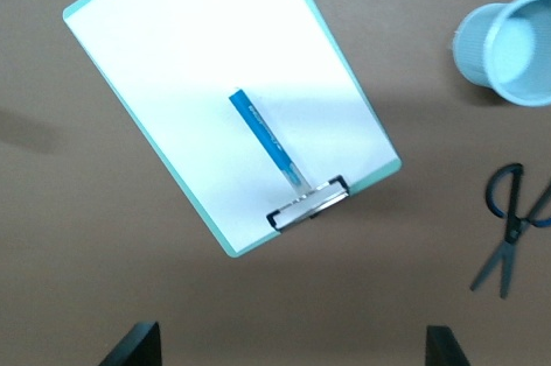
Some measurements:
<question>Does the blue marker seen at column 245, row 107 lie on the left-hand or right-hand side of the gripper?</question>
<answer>Left, judging by the image.</answer>
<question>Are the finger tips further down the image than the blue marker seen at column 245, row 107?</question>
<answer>Yes.</answer>
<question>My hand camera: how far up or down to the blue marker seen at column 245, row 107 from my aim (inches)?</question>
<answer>Target offset 3.6 inches up.</answer>
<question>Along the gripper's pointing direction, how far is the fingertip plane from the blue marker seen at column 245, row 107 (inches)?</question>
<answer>Approximately 12.0 inches.</answer>
